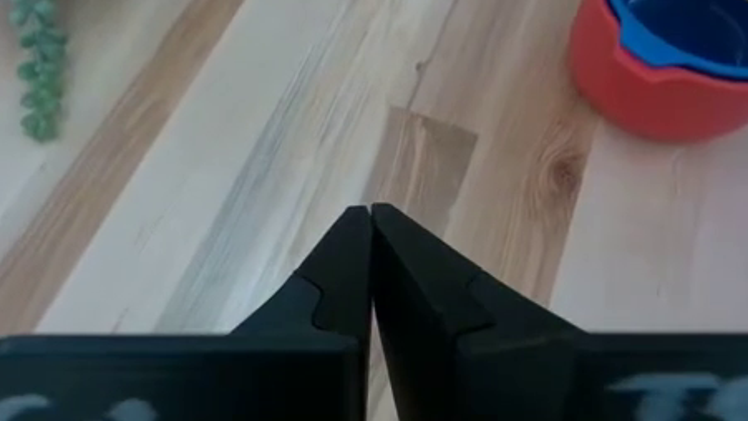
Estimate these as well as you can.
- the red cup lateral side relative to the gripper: right
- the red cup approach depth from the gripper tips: 8.5 centimetres
